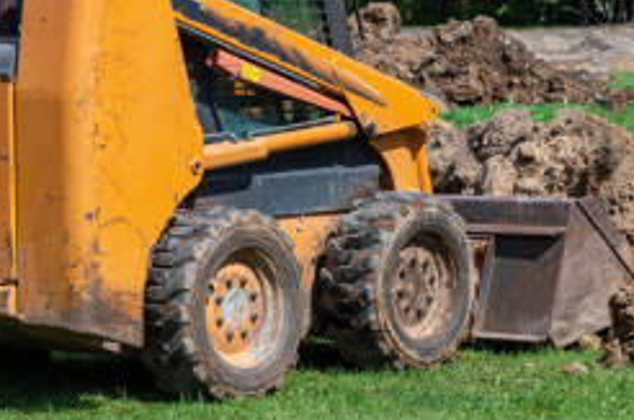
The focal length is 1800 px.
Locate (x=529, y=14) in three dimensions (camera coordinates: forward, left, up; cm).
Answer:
(5006, -594, 548)

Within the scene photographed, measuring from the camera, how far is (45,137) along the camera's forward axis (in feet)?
29.4

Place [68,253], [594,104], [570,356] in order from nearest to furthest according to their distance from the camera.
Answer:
[68,253] → [570,356] → [594,104]

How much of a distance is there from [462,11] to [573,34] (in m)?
12.1

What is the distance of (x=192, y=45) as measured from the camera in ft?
32.2

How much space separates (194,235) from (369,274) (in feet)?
4.05

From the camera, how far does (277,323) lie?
9.89 m

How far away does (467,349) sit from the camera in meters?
11.2

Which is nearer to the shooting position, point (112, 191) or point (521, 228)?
point (112, 191)

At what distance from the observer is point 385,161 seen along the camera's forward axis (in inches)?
429

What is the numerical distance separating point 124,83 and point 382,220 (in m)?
1.91

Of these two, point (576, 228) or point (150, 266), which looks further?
point (576, 228)

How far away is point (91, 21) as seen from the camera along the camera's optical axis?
8.93 m

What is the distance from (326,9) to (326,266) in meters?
1.60

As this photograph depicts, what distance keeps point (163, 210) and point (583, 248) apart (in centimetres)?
299

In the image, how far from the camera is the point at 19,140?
905 cm

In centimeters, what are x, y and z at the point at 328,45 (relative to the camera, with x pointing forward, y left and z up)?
(1082, -7, 99)

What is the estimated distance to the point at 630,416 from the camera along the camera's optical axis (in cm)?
907

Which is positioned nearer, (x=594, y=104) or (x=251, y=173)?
(x=251, y=173)

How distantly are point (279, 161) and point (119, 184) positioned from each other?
1510 mm

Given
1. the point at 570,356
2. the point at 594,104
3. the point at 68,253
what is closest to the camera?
the point at 68,253

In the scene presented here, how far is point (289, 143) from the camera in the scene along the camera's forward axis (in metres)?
10.2

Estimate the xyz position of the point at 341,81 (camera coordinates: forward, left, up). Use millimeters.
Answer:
(10453, -141, 746)
